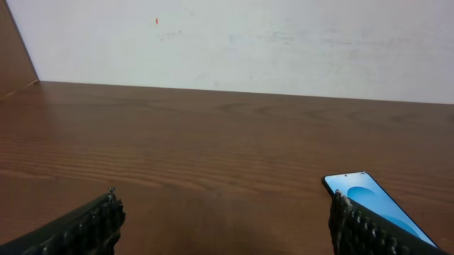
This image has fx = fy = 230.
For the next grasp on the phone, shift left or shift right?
right

